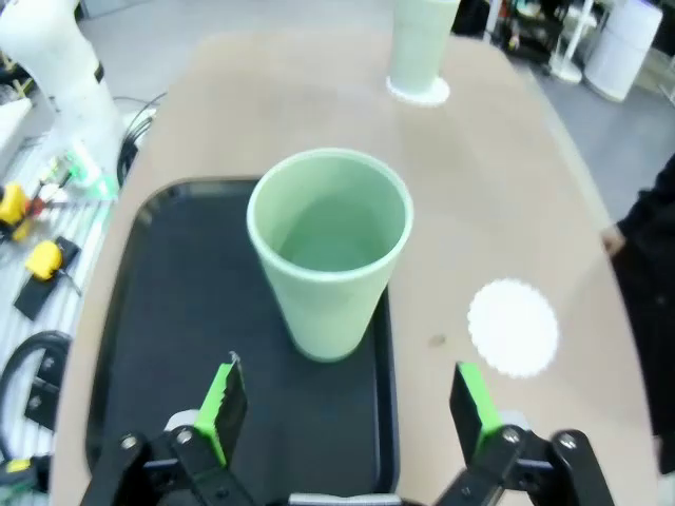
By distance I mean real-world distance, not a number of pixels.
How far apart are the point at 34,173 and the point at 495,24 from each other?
9.254 feet

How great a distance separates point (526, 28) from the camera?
6.921 ft

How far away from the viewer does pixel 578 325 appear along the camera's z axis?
1.119 feet

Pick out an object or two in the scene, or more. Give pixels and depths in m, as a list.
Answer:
- bare coaster [512,327]: 0.339 m

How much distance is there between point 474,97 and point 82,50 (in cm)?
61.9

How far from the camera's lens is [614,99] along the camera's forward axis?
217.6 cm

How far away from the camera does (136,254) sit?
362mm

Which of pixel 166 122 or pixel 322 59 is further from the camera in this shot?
pixel 322 59

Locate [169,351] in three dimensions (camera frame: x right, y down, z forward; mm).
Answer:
(-152, 76, 314)

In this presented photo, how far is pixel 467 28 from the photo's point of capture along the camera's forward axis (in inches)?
91.92

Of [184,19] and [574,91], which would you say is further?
[184,19]

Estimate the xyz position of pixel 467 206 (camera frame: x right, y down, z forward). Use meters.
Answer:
(0.144, -0.068, 0.412)

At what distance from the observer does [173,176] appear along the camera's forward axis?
0.423 m

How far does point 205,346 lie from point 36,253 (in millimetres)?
422

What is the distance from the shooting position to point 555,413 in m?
0.295

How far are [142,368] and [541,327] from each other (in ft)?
1.239

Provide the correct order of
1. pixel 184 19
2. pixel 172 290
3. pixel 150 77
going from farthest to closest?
pixel 184 19 > pixel 150 77 > pixel 172 290

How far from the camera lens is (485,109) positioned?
512mm
